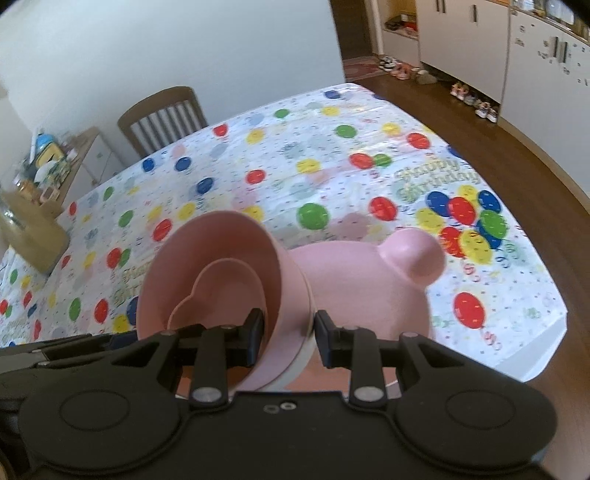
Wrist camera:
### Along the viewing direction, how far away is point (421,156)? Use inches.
16.7 inches

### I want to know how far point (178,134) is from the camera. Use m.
1.217 meters

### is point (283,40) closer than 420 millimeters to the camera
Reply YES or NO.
NO

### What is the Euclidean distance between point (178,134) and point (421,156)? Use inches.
47.1 inches

